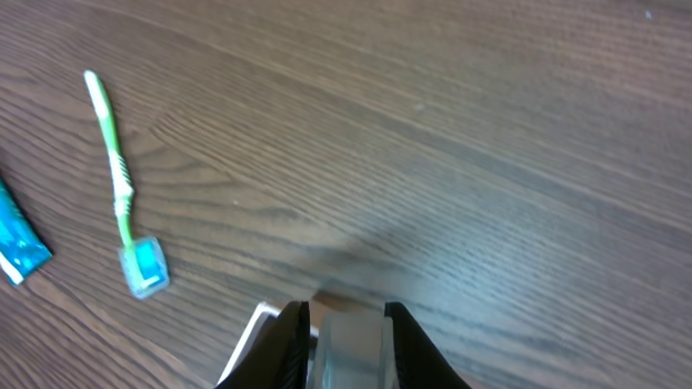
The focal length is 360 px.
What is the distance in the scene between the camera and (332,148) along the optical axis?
10.23 inches

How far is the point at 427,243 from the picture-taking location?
23.6 cm

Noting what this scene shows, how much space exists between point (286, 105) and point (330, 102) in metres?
0.034

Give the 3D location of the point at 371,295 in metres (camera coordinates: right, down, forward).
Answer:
(0.016, 0.064, 0.230)

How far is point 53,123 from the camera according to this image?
28.8cm

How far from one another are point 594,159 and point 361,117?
160mm

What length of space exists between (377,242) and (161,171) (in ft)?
0.552

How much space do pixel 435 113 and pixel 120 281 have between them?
252 mm

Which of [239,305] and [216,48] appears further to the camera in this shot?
[216,48]

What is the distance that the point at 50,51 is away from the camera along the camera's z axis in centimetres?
30.8

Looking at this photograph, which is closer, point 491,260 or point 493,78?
point 491,260

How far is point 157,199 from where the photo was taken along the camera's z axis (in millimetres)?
262

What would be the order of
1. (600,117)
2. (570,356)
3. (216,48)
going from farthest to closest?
(216,48) → (600,117) → (570,356)

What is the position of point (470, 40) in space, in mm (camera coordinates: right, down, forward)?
(95, -117, 273)

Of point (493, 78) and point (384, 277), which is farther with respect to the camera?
point (493, 78)

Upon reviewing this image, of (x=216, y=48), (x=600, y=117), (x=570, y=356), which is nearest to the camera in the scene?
(x=570, y=356)

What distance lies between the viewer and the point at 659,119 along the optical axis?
0.244 meters

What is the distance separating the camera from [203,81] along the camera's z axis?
0.936 feet

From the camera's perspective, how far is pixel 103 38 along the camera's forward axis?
0.307 metres

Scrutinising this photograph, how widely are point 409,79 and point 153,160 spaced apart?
0.664ft

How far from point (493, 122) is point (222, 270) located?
0.702 feet

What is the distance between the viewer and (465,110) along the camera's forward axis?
25.9 centimetres

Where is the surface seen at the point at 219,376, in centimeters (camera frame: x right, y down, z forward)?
(-8.0, 11.5, 22.6)
